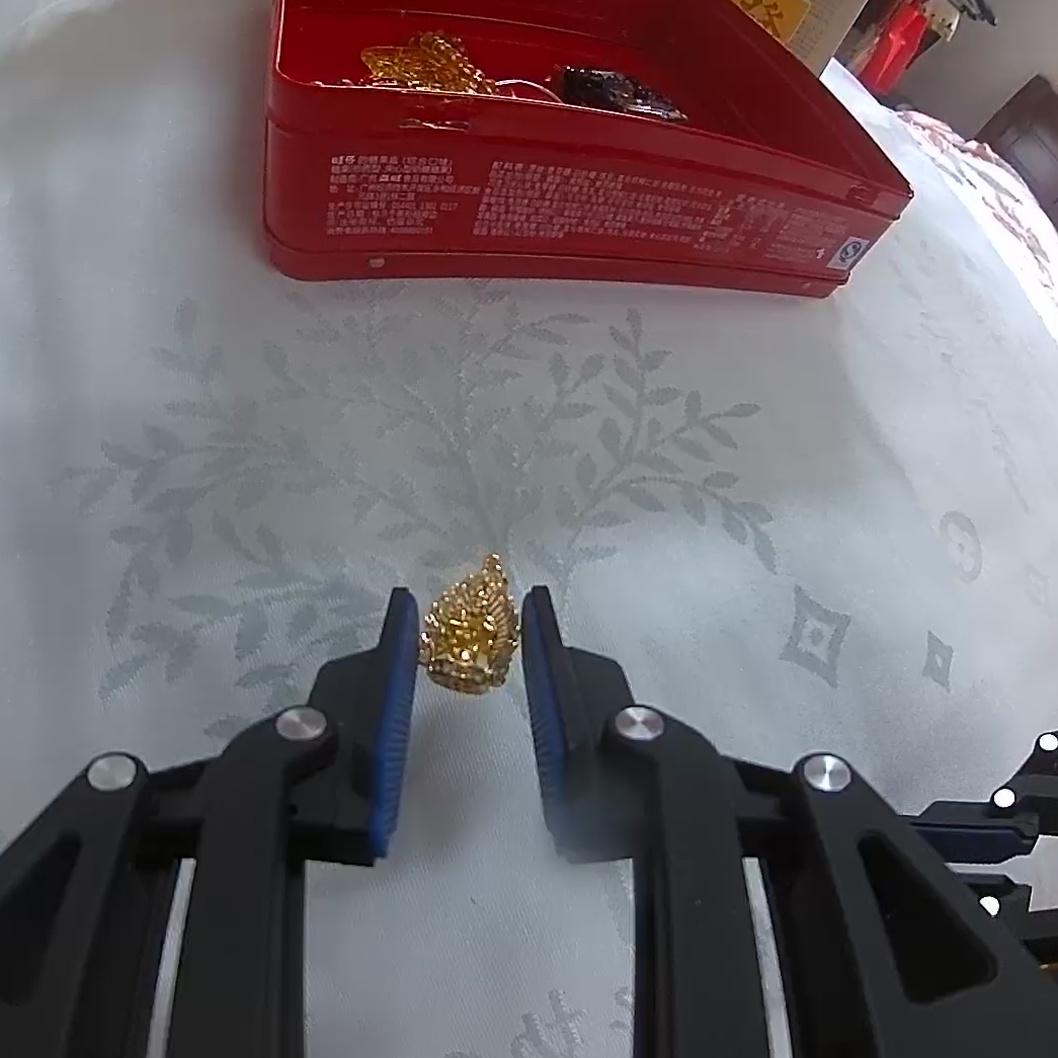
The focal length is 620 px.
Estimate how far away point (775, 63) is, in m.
0.252
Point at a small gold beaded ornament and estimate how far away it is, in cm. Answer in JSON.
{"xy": [471, 650], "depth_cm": 12.3}
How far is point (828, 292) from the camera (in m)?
0.241
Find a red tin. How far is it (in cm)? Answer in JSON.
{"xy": [567, 220], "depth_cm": 18.2}
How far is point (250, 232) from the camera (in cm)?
18.8
